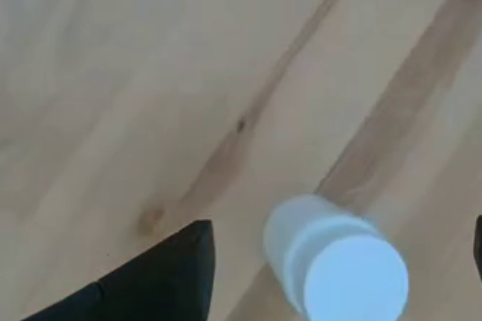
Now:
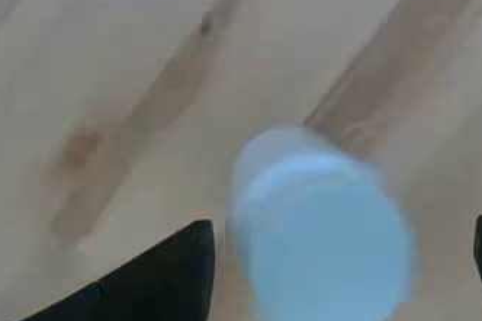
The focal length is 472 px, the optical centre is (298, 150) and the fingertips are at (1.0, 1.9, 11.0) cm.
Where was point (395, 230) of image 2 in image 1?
[393, 260]
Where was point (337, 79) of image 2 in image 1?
[337, 158]
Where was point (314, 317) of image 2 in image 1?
out of view
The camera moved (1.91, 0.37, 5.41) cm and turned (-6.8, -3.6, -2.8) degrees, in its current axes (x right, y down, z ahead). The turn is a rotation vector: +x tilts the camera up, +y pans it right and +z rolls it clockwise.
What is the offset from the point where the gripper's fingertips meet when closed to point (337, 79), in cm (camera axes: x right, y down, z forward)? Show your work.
Match in image 1: (337, 158)
Lens distortion: small
Without the rotation = (337, 158) rotated by (6.8, 3.6, 2.8) degrees = (368, 104)
Shift in x = 368 - 337 = 31 px
Pixels from centre = 368 - 298 = 70 px
Depth = (focal length * move right - pixels from centre * move ahead) / shift = (472 * 1.91 - 70 * 5.41) / 31 = (901.52 - 378.7) / 31 = 522.82 / 31 = 16.9 cm
Right of the camera = (x - centre x) * depth / focal length = (337 - 298) * 16.9 / 472 = 1.4 cm
Down from the camera = (y - centre y) * depth / focal length = (79 - 150) * 16.9 / 472 = -2.5 cm
From the fingertips = (right, down, depth) - fingertips = (1.4, -2.5, 16.9) - (1.0, 1.9, 11.0) = (0.4, -4.4, 5.9) cm
Between the fingers? no
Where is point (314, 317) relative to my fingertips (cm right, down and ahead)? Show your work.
Match in image 1: out of view, so can't triangulate
Depth by eye: about 9.9 cm
Right of the camera = (x - centre x) * depth / focal length = (314 - 298) * 9.9 / 472 = 0.3 cm
Down from the camera = (y - centre y) * depth / focal length = (317 - 150) * 9.9 / 472 = 3.5 cm
From the fingertips = (right, down, depth) - fingertips = (0.3, 3.5, 9.9) - (1.0, 1.9, 11.0) = (-0.7, 1.6, -1.1) cm
Between the fingers? maybe
